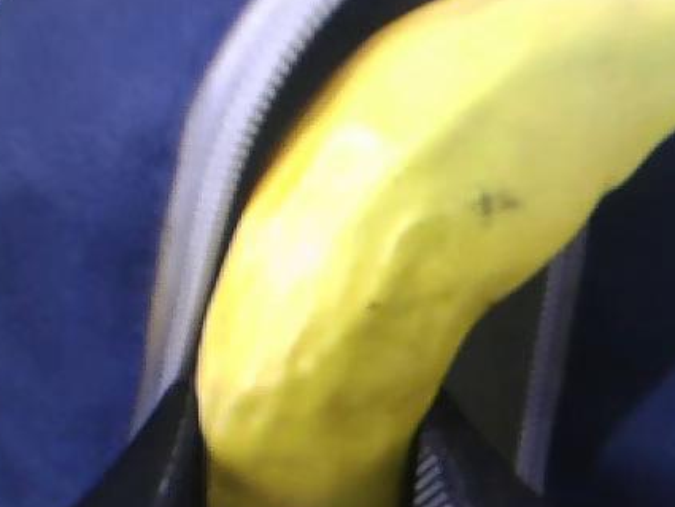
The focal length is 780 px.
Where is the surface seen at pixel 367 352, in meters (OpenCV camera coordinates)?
(0.003, 0.010, 0.079)

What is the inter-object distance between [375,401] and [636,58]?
44 mm

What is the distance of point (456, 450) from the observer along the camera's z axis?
9.3cm

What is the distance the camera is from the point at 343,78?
8.4 cm

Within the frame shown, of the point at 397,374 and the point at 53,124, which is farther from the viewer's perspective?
the point at 53,124

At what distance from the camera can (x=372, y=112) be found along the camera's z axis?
0.078 m

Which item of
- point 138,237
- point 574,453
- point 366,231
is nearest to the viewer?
point 366,231

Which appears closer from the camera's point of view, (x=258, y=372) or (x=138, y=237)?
(x=258, y=372)

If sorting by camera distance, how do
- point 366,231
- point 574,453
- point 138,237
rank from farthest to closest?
point 574,453, point 138,237, point 366,231

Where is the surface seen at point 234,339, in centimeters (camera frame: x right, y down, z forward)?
(-1.1, 0.9, 8.2)

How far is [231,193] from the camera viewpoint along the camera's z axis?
0.299 feet

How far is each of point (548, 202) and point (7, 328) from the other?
8.1 cm

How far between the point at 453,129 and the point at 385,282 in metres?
0.016

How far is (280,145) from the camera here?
0.287 ft

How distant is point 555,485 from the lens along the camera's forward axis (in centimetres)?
12.8

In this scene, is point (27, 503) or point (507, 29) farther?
point (27, 503)

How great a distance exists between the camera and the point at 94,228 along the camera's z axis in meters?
0.111

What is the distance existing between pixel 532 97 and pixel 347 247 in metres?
0.023

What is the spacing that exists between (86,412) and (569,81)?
8.3cm

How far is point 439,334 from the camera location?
0.269 feet

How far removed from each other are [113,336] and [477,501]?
0.192ft

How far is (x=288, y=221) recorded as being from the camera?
0.261 feet

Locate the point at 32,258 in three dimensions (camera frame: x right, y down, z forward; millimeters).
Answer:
(-45, 1, 113)
